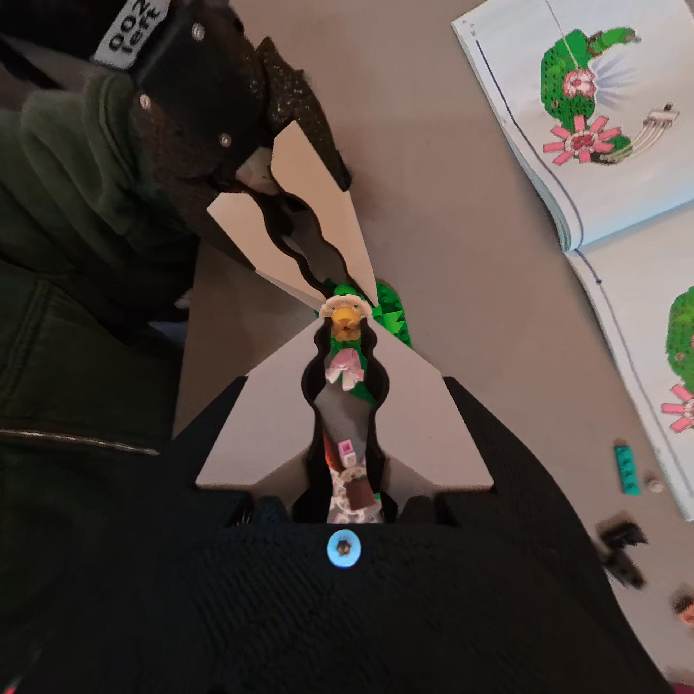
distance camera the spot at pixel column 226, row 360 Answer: 25.9 centimetres.
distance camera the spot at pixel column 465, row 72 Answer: 22.1 centimetres.
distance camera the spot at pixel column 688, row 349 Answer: 19.2 centimetres.
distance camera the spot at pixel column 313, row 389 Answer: 10.4 centimetres.
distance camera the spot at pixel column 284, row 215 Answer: 20.2 centimetres.
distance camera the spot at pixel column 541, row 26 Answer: 20.9 centimetres.
